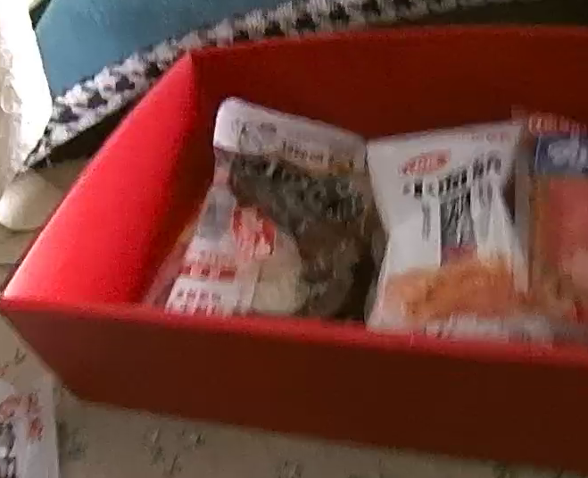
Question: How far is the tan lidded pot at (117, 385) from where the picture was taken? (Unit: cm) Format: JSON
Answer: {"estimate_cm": null}

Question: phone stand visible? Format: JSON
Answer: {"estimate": false}

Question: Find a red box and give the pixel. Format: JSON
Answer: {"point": [393, 403]}

